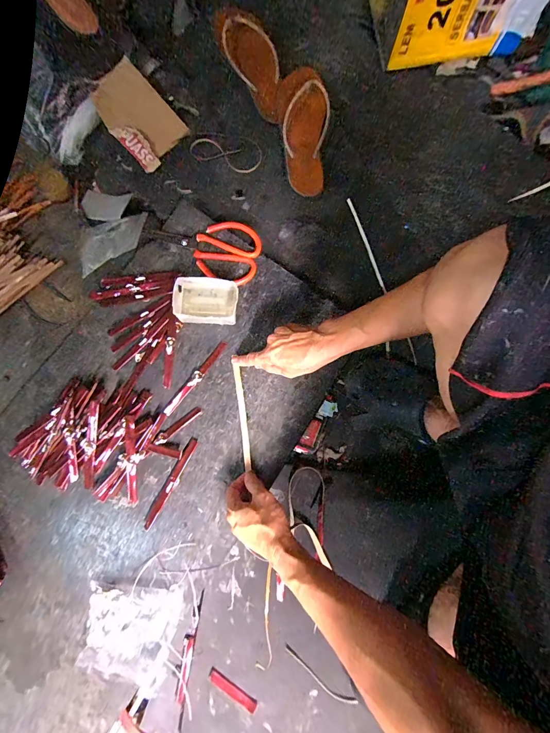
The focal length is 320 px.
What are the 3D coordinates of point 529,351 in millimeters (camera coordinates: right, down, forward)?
(165, -10, 209)

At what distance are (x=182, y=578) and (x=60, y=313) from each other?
0.494m

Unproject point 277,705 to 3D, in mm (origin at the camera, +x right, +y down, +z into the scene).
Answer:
(3, 504, 478)

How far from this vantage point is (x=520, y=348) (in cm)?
20.9

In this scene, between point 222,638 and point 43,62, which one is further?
point 43,62

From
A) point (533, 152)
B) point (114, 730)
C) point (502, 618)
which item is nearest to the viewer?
point (502, 618)

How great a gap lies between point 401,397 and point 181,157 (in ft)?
2.007

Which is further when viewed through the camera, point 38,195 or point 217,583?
point 38,195

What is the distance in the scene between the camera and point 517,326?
0.673ft

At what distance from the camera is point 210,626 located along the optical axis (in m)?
0.499

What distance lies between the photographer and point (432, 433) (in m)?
0.531

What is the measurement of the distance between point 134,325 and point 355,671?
1.755 feet

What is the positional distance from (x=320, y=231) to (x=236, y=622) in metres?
0.693

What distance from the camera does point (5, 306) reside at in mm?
585

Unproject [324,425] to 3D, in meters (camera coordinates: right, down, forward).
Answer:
(0.088, 0.106, 0.575)

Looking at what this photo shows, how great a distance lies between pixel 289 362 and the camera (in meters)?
0.472

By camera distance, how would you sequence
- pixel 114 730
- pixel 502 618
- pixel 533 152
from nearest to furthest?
pixel 502 618 < pixel 114 730 < pixel 533 152

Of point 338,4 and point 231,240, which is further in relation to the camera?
point 338,4

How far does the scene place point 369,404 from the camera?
0.571 metres

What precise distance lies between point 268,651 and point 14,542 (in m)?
0.437

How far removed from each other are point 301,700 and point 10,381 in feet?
2.254

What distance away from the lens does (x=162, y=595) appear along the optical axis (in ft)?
1.605

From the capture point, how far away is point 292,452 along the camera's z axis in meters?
0.558
